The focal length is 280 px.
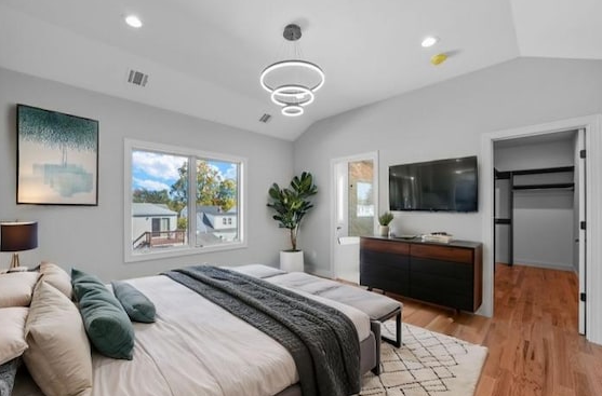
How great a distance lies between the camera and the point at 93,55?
118 inches

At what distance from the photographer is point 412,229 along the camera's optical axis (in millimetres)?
4251

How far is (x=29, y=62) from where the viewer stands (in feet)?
9.20

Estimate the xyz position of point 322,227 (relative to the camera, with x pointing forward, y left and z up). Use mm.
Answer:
(5443, -403, -576)

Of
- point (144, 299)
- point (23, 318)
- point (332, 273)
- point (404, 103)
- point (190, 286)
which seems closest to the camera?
point (23, 318)

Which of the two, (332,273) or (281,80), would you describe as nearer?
(281,80)

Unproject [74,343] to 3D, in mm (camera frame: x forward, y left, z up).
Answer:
(1111, 966, -622)

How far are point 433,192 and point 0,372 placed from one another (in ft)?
13.9

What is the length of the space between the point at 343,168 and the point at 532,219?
4.24m

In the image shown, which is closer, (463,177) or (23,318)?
(23,318)

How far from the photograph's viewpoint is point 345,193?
17.4 feet

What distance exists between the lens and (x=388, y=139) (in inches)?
177

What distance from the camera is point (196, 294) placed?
2.34 meters

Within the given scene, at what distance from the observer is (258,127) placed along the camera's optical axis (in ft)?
16.9

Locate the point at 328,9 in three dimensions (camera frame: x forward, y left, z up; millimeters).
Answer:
(2566, -232, 1684)

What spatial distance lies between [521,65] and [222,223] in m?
4.59

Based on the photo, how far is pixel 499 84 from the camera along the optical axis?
3521 mm

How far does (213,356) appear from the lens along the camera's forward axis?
1391 millimetres

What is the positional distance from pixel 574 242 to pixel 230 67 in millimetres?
6726

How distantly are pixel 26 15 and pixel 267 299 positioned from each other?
341 centimetres

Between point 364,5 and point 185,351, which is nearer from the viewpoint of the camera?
point 185,351

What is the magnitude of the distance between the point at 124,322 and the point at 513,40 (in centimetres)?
421

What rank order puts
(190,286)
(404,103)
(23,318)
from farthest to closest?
(404,103), (190,286), (23,318)
